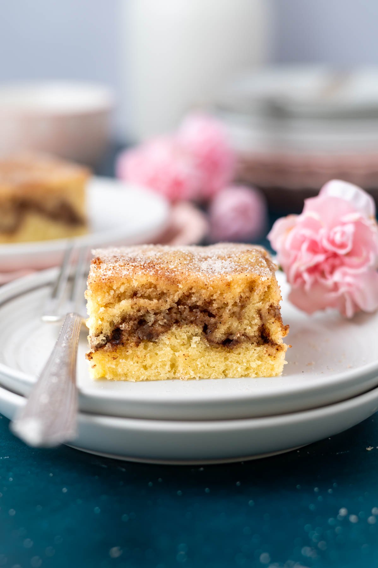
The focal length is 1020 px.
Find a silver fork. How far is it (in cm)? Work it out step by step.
Position in the image: (60, 365)
Endpoints: (43, 445), (79, 249)
Span in the image = √((79 − 43)² + (445 − 249)²) = 199 px
Real span ≈ 8.5 cm
Depth = focal length × real span ÷ span in the image = 1020 × 8.5 ÷ 199 = 43.6 cm
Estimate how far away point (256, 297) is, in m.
0.51
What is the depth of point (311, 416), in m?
0.44
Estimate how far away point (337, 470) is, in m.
0.47
